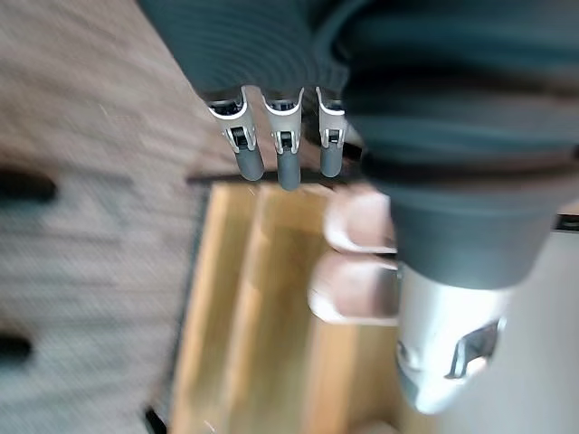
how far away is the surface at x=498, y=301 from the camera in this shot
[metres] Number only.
0.082
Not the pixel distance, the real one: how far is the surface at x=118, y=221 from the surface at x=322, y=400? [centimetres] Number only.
51.0
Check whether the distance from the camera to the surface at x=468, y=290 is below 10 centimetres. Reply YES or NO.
YES
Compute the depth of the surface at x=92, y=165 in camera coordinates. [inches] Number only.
20.7
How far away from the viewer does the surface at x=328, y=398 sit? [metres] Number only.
0.353
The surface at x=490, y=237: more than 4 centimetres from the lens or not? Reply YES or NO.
YES
